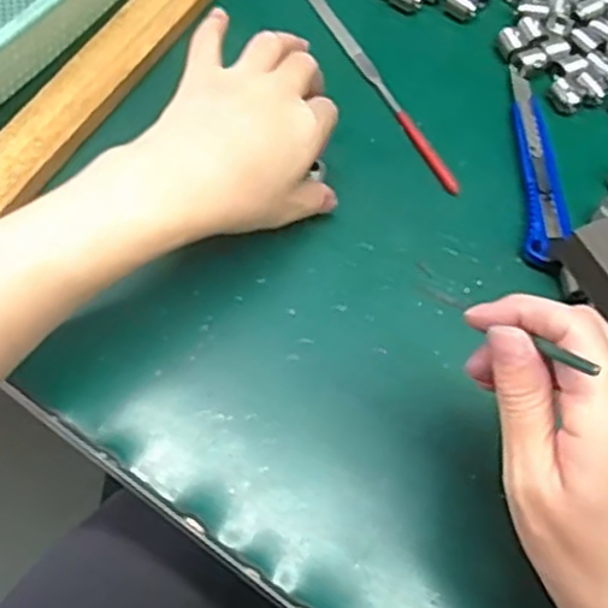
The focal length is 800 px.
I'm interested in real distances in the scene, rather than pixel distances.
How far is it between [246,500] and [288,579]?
0.038 m

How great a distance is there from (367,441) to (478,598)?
0.081m

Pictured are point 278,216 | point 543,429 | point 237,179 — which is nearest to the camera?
point 543,429

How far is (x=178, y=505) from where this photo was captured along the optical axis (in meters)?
0.360

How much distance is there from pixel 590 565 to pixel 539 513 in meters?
0.022

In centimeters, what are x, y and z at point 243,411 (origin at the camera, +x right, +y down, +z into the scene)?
(-2.9, 5.1, 39.0)

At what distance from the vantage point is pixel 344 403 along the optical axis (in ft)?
1.304

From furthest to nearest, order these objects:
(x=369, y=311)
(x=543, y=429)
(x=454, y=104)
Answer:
1. (x=454, y=104)
2. (x=369, y=311)
3. (x=543, y=429)

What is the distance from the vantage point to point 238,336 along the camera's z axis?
403mm

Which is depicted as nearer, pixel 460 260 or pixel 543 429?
pixel 543 429

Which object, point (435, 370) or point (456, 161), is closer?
point (435, 370)

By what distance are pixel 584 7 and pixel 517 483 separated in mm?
333

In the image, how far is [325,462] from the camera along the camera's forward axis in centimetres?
38.5

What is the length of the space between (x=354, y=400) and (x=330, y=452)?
0.028 meters

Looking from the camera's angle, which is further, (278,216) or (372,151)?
(372,151)

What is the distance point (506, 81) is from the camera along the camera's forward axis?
1.561ft

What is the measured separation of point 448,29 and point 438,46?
0.048 feet

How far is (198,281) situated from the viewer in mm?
409

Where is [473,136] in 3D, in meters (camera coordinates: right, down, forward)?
(0.096, -0.096, 0.459)

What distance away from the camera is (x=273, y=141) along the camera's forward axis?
34.9 cm

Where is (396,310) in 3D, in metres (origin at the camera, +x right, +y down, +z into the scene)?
(0.047, 0.003, 0.418)

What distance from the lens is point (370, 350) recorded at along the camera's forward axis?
16.06 inches

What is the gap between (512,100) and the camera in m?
0.469
